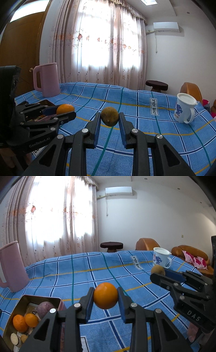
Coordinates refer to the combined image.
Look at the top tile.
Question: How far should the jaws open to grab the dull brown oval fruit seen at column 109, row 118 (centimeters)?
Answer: Just about 2.5 centimetres.

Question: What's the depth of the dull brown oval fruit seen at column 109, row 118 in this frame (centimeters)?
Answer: It's roughly 10.7 centimetres from the lens.

